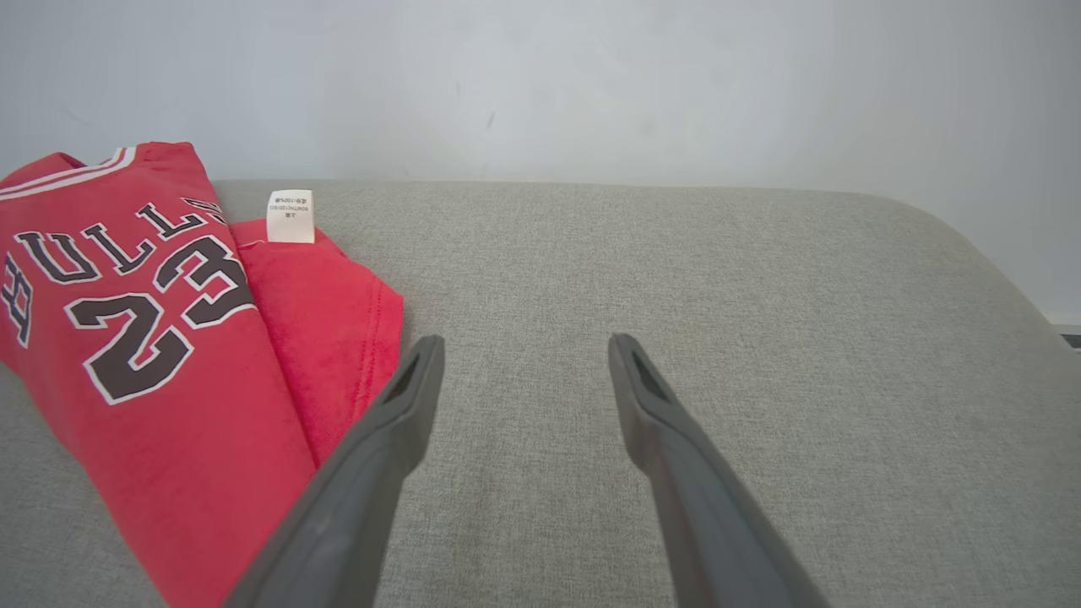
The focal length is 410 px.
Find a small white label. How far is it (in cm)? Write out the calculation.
Position in the image: (290, 205)
Edge pixels: (290, 190), (290, 241)
Span in the image = 241 - 190 = 51 px
Actual span ≈ 2.9 cm
Depth = focal length * actual span / span in the image = 410 * 2.9 / 51 = 23.3 cm
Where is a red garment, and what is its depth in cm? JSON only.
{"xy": [328, 305], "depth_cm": 20.9}
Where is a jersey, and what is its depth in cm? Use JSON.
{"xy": [137, 351], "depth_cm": 19.1}
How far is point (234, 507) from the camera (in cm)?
14.7
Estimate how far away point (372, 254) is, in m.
0.273
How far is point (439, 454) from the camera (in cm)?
17.9
